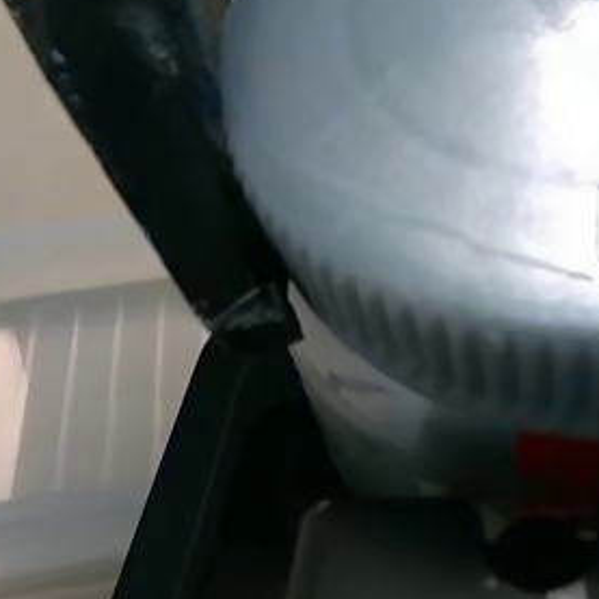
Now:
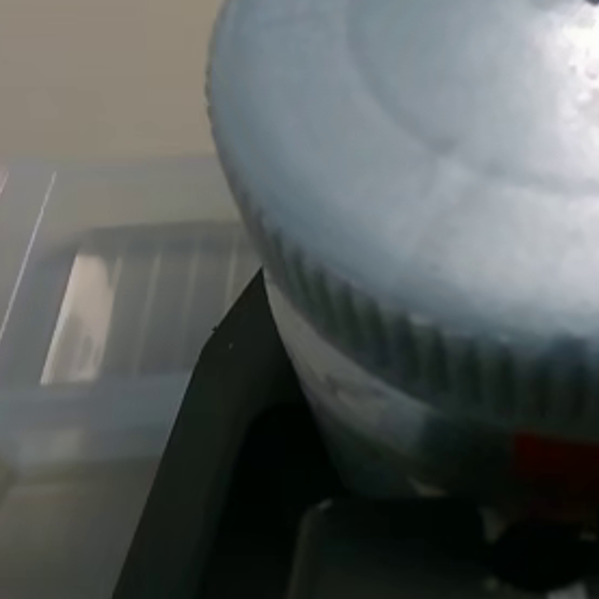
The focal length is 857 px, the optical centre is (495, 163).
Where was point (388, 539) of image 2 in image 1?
on the gripper
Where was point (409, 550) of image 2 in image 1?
on the gripper
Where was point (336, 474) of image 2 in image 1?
on the gripper
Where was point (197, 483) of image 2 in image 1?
on the gripper
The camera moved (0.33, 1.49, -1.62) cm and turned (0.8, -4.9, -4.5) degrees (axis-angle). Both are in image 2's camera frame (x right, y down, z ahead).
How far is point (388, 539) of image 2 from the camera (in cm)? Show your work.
Match in image 1: it moves with the camera, so can't triangulate
Depth by eye ≈ 6.7 cm
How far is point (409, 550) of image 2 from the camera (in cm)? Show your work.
Match in image 1: it moves with the camera, so can't triangulate
Depth by eye ≈ 6.6 cm
